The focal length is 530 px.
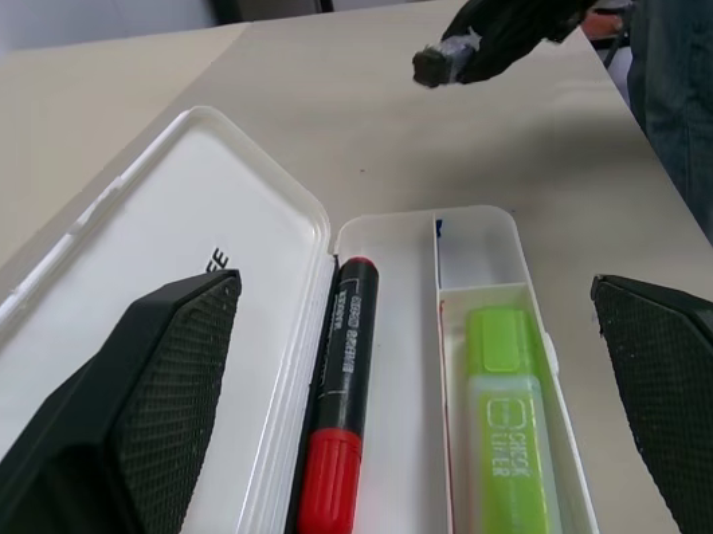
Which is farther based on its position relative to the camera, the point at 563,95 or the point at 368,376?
the point at 563,95

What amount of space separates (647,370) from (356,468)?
12.5 centimetres

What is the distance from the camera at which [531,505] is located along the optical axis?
16.0cm

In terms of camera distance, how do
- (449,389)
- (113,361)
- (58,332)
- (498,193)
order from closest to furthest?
(113,361), (58,332), (449,389), (498,193)

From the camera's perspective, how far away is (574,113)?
383 millimetres

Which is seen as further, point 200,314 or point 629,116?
point 629,116

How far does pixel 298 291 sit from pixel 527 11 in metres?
0.180

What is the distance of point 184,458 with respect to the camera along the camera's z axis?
0.248 ft

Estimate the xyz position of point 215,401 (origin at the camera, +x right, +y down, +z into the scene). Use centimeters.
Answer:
(-2.3, 2.2, 9.0)

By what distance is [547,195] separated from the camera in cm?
30.2

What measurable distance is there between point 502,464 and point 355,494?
0.165 feet

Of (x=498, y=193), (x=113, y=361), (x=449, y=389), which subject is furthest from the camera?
(x=498, y=193)

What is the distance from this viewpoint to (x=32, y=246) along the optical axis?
0.366 meters

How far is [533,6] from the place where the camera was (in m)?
0.257

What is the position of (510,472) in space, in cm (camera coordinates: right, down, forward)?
(5.0, 6.7, 16.9)

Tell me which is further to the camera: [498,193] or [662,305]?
[498,193]

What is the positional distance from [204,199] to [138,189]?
3.1 cm

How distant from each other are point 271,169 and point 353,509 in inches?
5.94

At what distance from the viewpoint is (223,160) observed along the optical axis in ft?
0.731

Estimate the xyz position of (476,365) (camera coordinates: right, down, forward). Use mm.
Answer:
(47, 38, 205)

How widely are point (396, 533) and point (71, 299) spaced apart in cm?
12.0

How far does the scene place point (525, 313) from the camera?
0.729 ft

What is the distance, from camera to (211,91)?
0.555 metres
